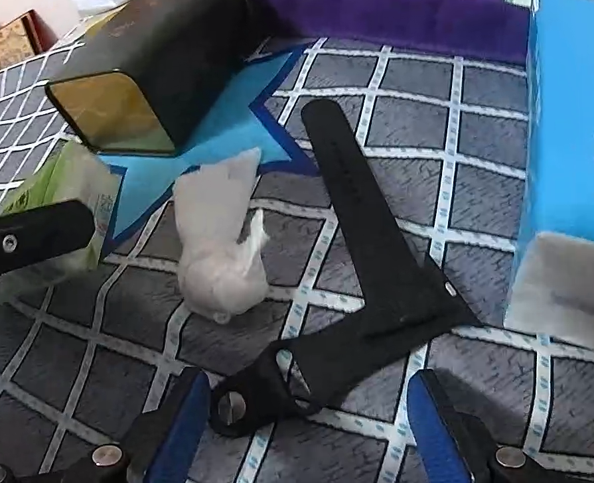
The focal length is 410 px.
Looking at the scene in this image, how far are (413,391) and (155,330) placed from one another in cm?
9.7

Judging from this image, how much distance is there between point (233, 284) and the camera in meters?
0.132

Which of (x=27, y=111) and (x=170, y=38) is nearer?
(x=170, y=38)

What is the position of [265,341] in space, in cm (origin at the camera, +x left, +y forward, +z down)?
(1.1, 13.6, 3.4)

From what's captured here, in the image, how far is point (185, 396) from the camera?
9.8 centimetres

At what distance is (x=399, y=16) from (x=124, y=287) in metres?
0.203

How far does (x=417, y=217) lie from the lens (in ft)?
0.506

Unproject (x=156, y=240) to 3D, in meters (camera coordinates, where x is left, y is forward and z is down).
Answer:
(0.063, 0.177, -0.001)

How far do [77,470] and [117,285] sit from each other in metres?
0.111

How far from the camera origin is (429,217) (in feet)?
0.503

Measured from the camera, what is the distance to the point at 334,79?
21.3 cm

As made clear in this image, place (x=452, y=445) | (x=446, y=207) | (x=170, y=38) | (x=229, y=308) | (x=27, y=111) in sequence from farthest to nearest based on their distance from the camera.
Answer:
(x=27, y=111)
(x=170, y=38)
(x=446, y=207)
(x=229, y=308)
(x=452, y=445)

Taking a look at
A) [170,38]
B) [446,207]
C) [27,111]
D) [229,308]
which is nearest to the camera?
[229,308]

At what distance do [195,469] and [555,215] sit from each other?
0.132 meters

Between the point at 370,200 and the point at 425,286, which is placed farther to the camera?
the point at 370,200

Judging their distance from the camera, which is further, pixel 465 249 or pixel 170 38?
pixel 170 38

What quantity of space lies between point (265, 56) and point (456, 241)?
0.572 ft

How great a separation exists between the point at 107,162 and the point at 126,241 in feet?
0.242

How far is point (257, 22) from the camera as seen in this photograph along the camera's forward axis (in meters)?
0.244

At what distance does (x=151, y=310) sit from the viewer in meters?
0.154

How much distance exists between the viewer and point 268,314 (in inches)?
5.59

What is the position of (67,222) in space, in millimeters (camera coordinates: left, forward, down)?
(80, 127, -8)

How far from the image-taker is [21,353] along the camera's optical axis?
158mm
